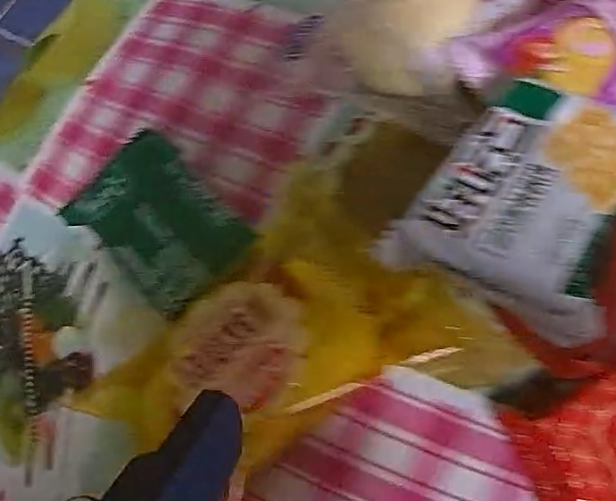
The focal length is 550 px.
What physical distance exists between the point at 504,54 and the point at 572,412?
0.387 feet

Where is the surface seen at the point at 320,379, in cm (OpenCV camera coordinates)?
(0.3, 3.4, 14.1)

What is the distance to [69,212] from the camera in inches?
8.03

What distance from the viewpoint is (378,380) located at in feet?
0.578

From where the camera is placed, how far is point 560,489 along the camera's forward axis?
5.57 inches

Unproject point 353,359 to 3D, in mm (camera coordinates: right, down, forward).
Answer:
(12, 30, 148)

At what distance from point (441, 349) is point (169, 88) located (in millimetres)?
167

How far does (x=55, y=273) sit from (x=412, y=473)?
0.546ft

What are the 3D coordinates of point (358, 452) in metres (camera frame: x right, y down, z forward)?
(0.014, 0.066, 0.170)

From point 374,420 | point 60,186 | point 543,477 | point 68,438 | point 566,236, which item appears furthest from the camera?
point 60,186

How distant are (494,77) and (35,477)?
235mm

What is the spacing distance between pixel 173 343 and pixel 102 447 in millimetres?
81

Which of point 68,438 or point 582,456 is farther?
point 68,438

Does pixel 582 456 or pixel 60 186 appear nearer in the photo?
pixel 582 456

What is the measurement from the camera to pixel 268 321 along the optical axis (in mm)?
143

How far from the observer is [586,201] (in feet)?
0.409

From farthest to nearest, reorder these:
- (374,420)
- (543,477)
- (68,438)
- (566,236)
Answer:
(68,438) > (374,420) > (543,477) > (566,236)

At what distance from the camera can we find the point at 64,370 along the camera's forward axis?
0.675ft

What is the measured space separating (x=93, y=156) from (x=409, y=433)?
181mm

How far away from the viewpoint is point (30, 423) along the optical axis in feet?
0.663

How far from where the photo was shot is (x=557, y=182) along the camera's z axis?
131 millimetres

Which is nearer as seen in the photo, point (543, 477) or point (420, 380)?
point (543, 477)

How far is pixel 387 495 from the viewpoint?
0.163 m
